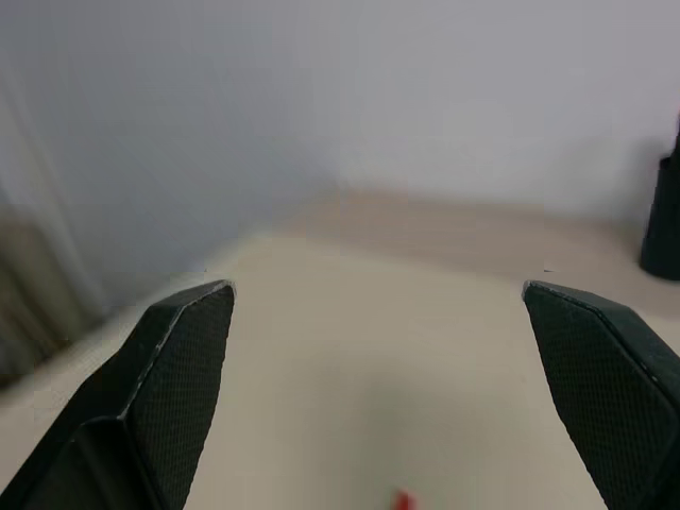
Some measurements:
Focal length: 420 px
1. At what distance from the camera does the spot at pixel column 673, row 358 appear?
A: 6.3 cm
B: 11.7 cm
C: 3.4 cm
A
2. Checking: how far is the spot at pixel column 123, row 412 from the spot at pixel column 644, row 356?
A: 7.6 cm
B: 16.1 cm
A
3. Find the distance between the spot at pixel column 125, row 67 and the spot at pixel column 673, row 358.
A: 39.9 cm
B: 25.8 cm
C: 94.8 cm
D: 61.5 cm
C
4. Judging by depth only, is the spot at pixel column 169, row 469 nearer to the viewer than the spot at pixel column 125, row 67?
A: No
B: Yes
B
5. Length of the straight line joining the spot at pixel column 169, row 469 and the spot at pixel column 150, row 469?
0.6 cm
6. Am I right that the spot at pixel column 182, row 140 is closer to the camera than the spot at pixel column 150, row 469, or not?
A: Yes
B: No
B
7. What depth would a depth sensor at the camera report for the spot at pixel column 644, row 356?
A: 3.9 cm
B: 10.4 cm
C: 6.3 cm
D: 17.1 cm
C
